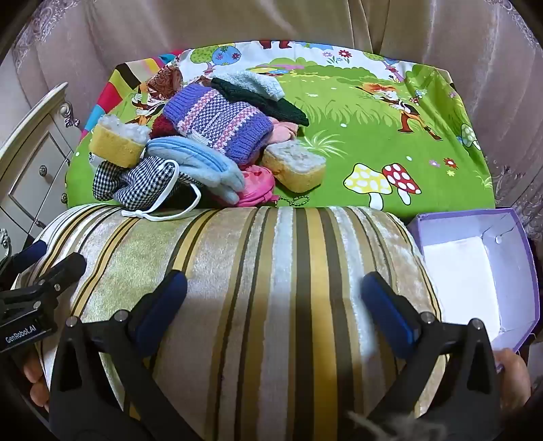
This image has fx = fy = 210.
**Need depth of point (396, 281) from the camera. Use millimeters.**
102 millimeters

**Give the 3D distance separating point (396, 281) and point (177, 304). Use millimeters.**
121 millimeters

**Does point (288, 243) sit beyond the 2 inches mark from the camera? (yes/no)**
yes

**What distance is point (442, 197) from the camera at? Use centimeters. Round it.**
22 centimeters

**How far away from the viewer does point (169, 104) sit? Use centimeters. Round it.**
21 centimeters

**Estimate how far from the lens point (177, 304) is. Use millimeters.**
90 millimeters

